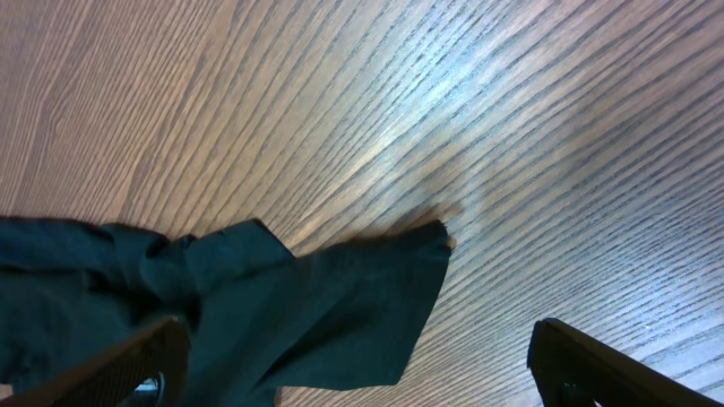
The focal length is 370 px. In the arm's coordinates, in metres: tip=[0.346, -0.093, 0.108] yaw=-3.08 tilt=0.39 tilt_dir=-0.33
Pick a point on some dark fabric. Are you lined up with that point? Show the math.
Dark fabric: at (308, 321)
Where the gripper would land: (435, 210)
Error right in the picture ≈ -0.072 m
Error up in the picture ≈ -0.077 m
Picture right, in the arm's axes = (cos(yaw), sin(yaw)) = (cos(-3.08), sin(-3.08)) = (-0.998, -0.062)
Picture up, in the arm's axes = (-sin(yaw), cos(yaw)) = (0.062, -0.998)
Move = error right × picture right + error up × picture up = -0.072 × (-0.998, -0.062) + (-0.077) × (0.062, -0.998) = (0.067, 0.081) m
Target = tip + move = (0.346, -0.093) + (0.067, 0.081) = (0.413, -0.012) m
Length of the move = √(0.067² + 0.081²) = 0.105 m
Lined up (within 0.02 m)? 0.105 ≥ 0.02, so no
